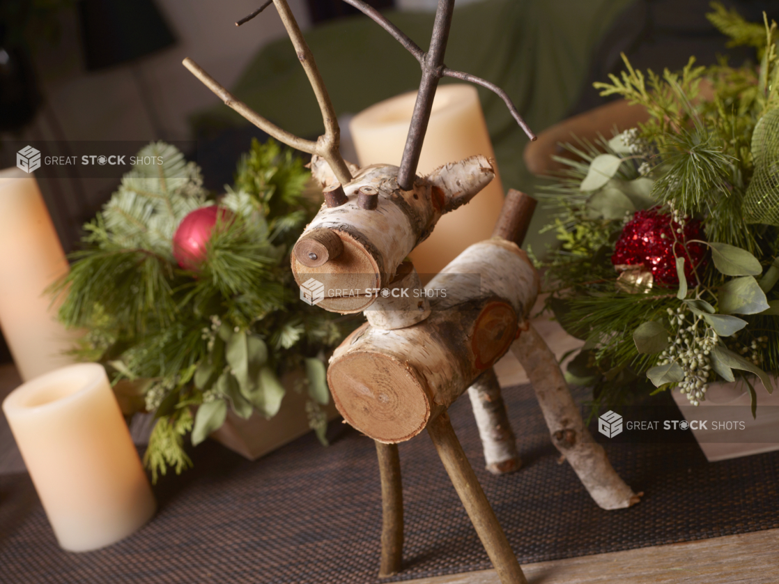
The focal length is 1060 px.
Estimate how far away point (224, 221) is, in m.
1.01
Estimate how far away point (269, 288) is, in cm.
100.2
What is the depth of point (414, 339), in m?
0.77
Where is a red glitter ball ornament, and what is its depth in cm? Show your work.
Pixel: (660, 246)
Edge pixels: (619, 237), (705, 256)
Span in the image = √((705 − 619)² + (256 − 237)²) = 88 px
Actual span ≈ 6.9 cm
Depth = focal length × actual span ÷ span in the image = 1060 × 6.9 ÷ 88 = 83.1 cm
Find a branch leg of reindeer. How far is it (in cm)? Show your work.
Pixel: (570, 424)
Edge pixels: (520, 335), (617, 508)
Span in the image = √((617 − 520)² + (508 − 335)²) = 198 px
Actual span ≈ 16.4 cm
Depth = focal length × actual span ÷ span in the image = 1060 × 16.4 ÷ 198 = 87.8 cm
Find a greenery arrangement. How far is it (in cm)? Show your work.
Pixel: (202, 301)
Edge pixels: (190, 463), (192, 164)
Span in the image = √((192 − 190)² + (463 − 164)²) = 299 px
Actual span ≈ 29.3 cm
Depth = focal length × actual span ÷ span in the image = 1060 × 29.3 ÷ 299 = 103.9 cm
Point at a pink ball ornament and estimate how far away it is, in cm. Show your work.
Pixel: (196, 235)
Edge pixels: (178, 264), (215, 205)
Span in the image = √((215 − 178)² + (264 − 205)²) = 70 px
Actual span ≈ 6.6 cm
Depth = focal length × actual span ÷ span in the image = 1060 × 6.6 ÷ 70 = 99.9 cm
